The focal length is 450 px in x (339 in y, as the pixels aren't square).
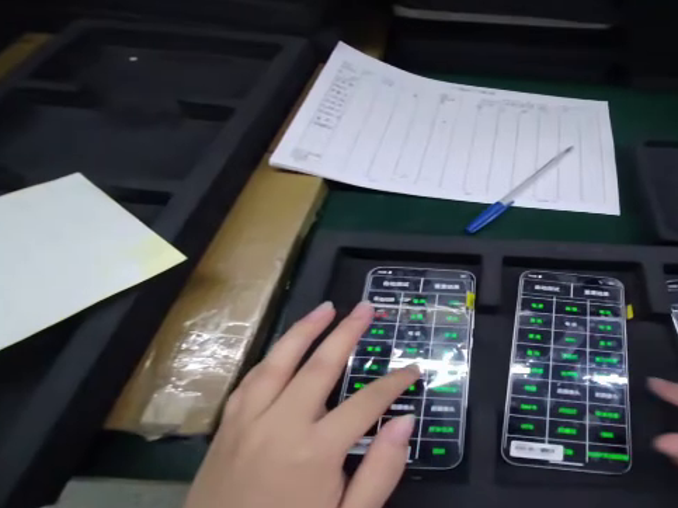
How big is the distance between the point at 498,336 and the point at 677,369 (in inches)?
4.70

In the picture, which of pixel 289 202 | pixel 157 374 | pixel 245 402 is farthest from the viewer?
pixel 289 202

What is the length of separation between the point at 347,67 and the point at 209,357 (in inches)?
14.42

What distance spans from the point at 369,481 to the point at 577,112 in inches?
18.00

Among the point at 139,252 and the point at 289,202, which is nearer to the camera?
the point at 139,252

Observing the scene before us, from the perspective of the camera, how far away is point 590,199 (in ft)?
1.126

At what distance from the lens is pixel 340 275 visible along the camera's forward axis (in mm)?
342

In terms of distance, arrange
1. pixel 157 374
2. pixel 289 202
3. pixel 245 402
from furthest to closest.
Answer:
pixel 289 202
pixel 157 374
pixel 245 402

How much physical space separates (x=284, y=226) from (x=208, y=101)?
15.8 cm

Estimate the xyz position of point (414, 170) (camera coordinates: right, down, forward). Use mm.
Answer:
(66, -98, 394)

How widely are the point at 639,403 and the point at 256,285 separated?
27.3 cm

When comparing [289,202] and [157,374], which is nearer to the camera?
[157,374]

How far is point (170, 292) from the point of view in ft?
1.101

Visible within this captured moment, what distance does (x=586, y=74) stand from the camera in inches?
16.90

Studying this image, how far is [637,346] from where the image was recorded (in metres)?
0.251

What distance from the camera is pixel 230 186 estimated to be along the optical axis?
1.244ft

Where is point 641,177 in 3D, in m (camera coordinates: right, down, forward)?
(0.256, -0.089, 0.331)

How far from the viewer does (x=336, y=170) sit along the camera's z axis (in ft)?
1.283

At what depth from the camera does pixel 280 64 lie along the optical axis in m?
0.434

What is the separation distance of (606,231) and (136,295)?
340 mm

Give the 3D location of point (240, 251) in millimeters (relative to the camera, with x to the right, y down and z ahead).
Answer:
(-66, -3, 361)

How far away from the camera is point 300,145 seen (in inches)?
15.63
